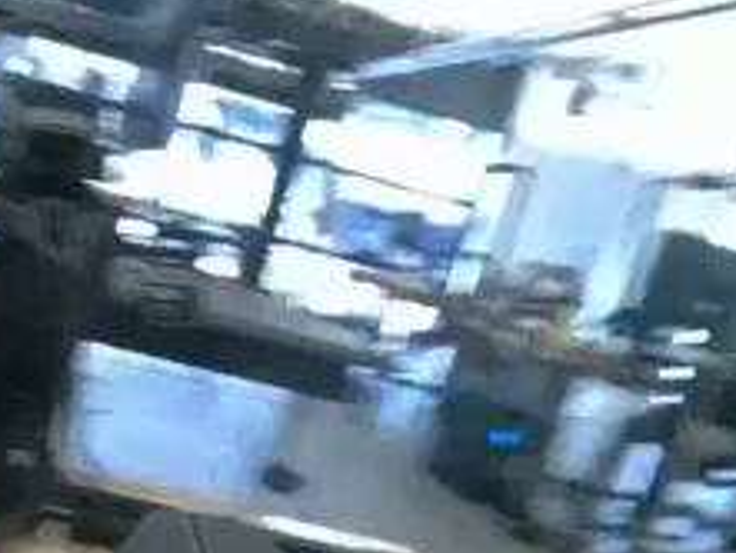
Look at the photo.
Prompt: What's the camera's distance to point (x=641, y=14)? I need it in metres.
Response: About 4.76 meters.

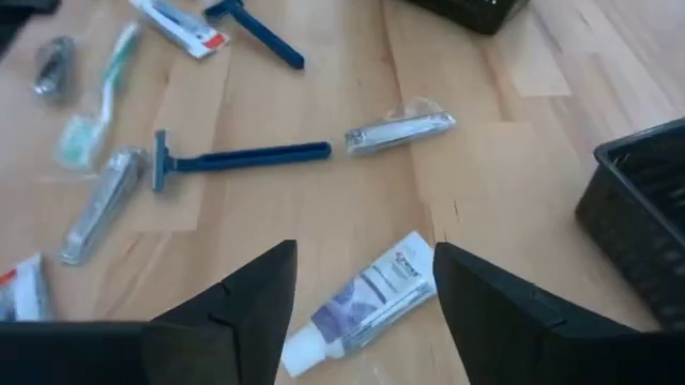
Prompt: What's the camera's distance to point (x=338, y=133)? I need it in metres.
Response: About 0.25 meters.

